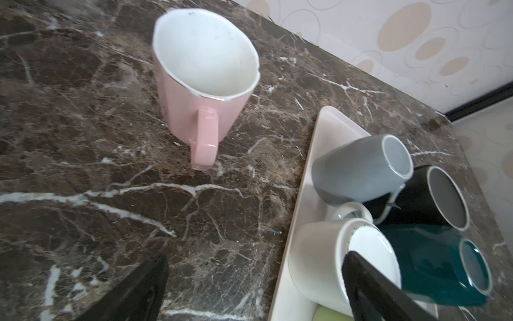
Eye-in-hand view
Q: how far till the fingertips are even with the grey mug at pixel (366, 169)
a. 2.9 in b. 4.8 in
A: b
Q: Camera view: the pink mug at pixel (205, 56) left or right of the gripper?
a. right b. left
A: b
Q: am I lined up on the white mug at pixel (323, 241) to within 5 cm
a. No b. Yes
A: a
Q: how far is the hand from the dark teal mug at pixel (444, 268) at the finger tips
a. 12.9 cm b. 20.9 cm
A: b
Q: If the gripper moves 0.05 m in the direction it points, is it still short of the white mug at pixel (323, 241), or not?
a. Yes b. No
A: a
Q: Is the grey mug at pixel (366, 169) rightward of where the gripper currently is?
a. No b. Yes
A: b
